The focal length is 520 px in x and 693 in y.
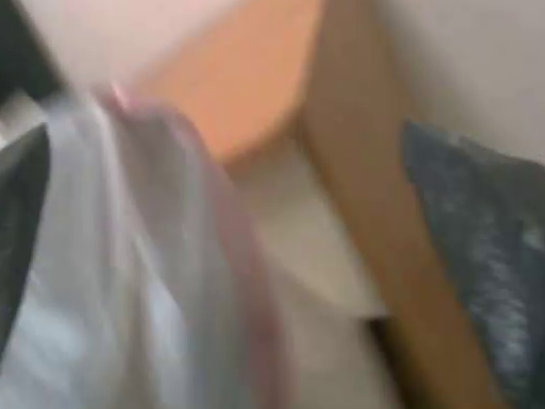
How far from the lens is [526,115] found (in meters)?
0.72

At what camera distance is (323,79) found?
43.2 centimetres

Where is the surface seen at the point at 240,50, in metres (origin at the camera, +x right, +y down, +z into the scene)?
(-0.035, -0.125, 0.553)

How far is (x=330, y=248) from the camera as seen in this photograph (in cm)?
44.0

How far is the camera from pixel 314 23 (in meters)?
0.46

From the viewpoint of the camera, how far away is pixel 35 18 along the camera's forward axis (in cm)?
76.5

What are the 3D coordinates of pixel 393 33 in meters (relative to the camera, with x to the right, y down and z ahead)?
(0.153, -0.167, 0.686)

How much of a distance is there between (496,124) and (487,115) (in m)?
0.02

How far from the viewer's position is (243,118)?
425 millimetres

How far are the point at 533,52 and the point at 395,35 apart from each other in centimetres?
16.0

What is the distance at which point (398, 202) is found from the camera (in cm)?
51.4

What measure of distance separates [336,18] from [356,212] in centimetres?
16.4

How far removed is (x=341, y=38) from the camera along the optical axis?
504 millimetres

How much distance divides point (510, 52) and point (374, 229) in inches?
14.03

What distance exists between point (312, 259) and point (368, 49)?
211mm

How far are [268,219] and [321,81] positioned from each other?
0.10 metres

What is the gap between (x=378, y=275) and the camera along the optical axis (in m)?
0.44

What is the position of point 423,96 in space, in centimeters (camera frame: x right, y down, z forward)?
(19.8, -11.1, 72.5)
